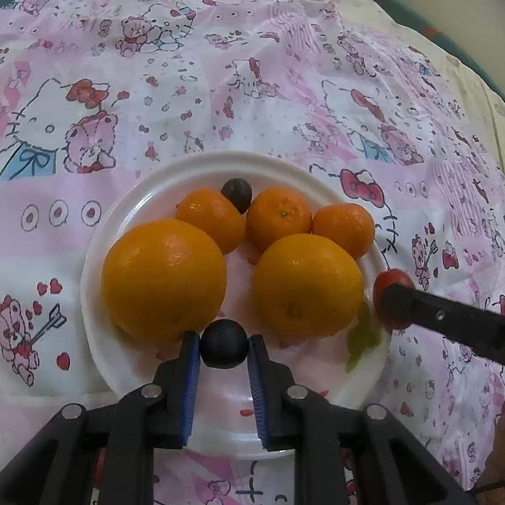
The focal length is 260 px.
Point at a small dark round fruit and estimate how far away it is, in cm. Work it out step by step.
Location: (223, 347)
Edge pixels: (199, 344), (248, 344)
Apparent size = 248 - 199 = 49 px
True size ≈ 2.1 cm
Distance = focal length * true size / apparent size = 260 * 2.1 / 49 = 11.1 cm
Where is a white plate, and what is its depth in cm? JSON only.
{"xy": [221, 431], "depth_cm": 12.1}
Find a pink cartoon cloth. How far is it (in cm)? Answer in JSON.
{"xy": [49, 107], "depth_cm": 16.3}
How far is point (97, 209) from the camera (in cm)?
15.5
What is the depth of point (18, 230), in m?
0.132
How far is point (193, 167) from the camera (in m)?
0.168
